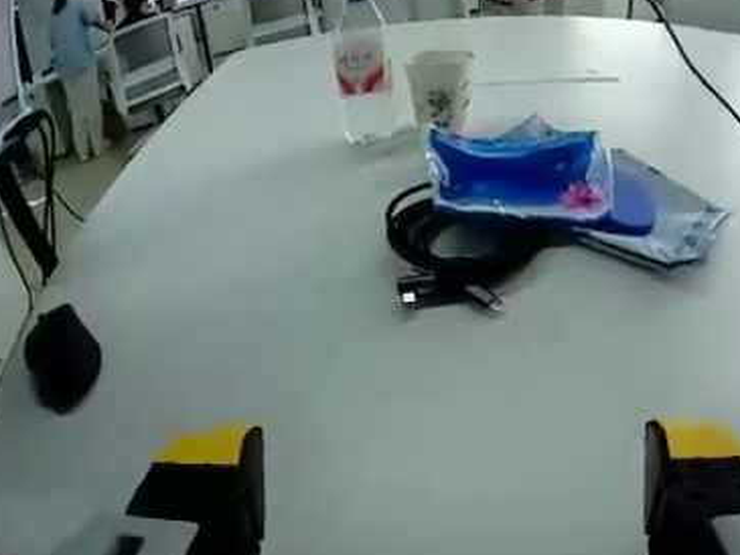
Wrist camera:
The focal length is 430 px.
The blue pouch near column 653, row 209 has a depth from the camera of 11 inches.
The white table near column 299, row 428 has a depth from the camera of 8 inches.
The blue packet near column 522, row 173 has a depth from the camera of 11 inches.
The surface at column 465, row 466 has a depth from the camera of 7 inches.
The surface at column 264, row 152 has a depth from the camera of 18 inches.
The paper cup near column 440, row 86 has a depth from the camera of 15 inches.
